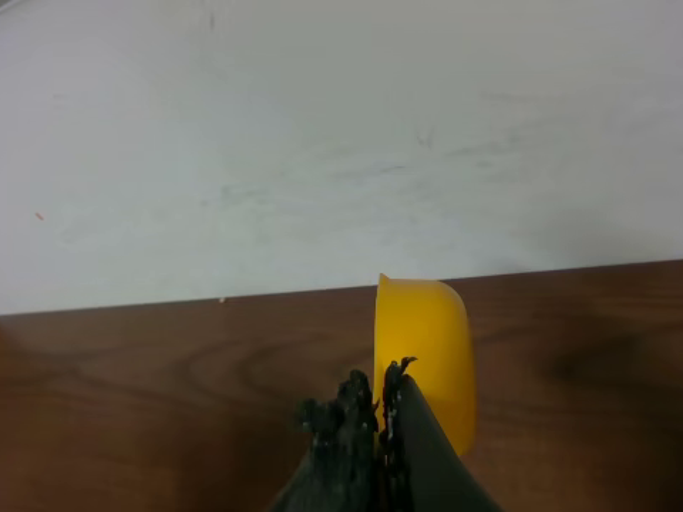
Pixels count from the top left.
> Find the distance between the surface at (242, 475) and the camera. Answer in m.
0.397 m from the camera.
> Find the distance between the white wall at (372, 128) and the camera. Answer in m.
0.372 m from the camera.
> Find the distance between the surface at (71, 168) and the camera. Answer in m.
0.503 m from the camera.
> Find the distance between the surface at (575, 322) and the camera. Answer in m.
0.376 m from the camera.
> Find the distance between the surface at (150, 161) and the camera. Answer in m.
0.463 m from the camera.
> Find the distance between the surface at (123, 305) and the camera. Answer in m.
0.672 m from the camera.
